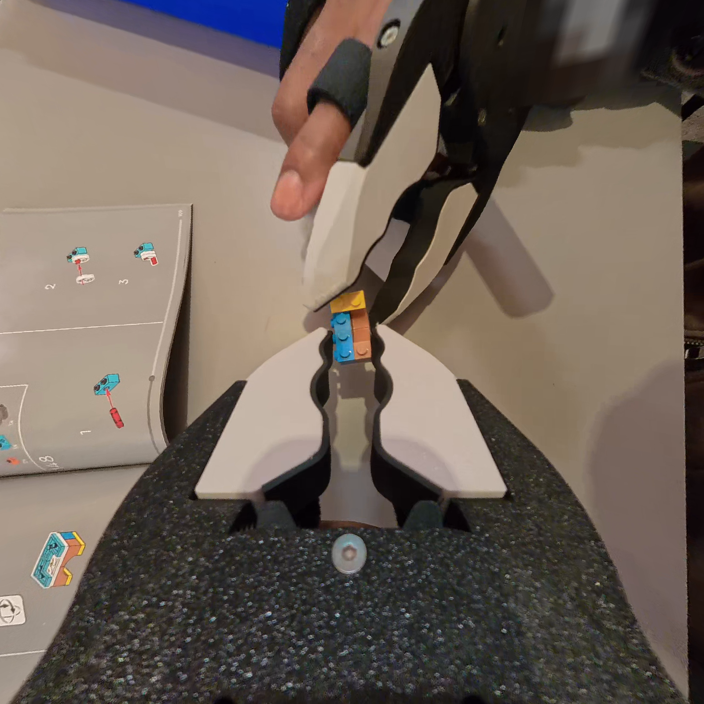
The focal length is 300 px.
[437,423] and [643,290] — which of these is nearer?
[437,423]

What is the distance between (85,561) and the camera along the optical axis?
0.149 meters

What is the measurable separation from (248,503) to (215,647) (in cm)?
2.4

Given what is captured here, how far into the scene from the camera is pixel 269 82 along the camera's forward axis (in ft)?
0.780

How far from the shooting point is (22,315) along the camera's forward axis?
18.1 cm

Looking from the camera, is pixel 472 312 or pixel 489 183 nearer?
pixel 489 183

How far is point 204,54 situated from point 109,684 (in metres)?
0.360

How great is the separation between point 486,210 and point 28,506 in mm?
340

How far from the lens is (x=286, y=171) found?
0.373 ft

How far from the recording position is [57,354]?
0.169m

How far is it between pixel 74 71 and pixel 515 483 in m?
0.391

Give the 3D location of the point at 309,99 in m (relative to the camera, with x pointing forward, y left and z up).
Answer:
(0.108, 0.016, 0.092)

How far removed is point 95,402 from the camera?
0.159m

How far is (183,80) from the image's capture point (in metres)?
0.234

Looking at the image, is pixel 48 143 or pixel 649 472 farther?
pixel 48 143

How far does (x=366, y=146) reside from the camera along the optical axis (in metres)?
0.098

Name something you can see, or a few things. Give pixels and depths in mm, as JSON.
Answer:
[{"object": "grey desk", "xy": [571, 381], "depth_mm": 203}]

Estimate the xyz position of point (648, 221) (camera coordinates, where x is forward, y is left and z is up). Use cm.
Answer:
(22.9, -23.0, 10.1)
